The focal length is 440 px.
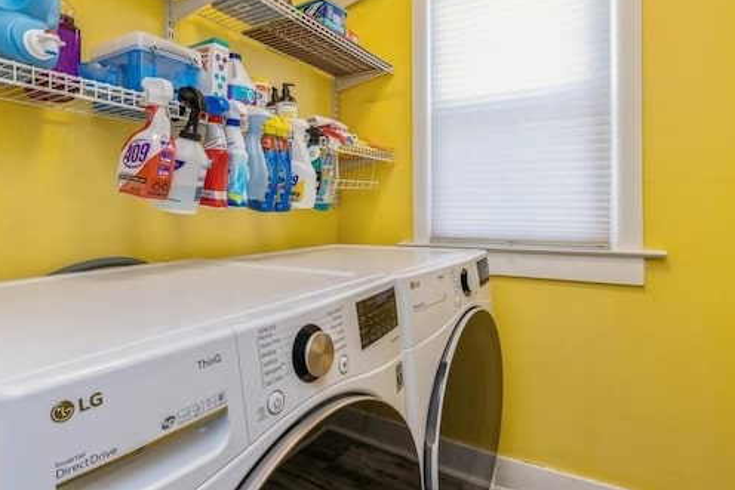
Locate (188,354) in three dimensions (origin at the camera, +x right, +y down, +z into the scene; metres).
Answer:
(-0.19, 0.12, 0.48)

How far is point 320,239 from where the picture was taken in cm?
196

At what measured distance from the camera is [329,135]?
148 cm

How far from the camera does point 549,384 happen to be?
5.23ft

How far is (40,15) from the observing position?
2.47ft

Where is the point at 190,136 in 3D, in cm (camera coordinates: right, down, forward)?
(-40, -24, 99)

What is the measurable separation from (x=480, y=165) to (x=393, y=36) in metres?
0.69

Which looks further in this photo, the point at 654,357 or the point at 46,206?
the point at 654,357

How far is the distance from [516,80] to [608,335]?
3.11 feet

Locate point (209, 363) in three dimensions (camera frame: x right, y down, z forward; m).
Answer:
(-0.17, 0.13, 0.50)

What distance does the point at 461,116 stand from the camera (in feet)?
5.64

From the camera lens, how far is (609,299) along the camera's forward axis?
148cm

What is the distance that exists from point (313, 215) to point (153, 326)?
1388mm

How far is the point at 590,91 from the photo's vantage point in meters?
1.48

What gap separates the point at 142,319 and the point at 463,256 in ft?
2.98

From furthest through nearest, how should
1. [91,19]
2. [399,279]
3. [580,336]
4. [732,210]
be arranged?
[580,336]
[732,210]
[91,19]
[399,279]

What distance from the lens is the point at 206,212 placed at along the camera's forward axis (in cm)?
144

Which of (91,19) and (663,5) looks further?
(663,5)

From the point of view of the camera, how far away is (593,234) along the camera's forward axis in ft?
4.92

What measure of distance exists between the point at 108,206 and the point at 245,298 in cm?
67

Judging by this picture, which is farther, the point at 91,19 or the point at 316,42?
the point at 316,42

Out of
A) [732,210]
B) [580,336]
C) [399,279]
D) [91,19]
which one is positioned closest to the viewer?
[399,279]

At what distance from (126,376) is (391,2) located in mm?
1864
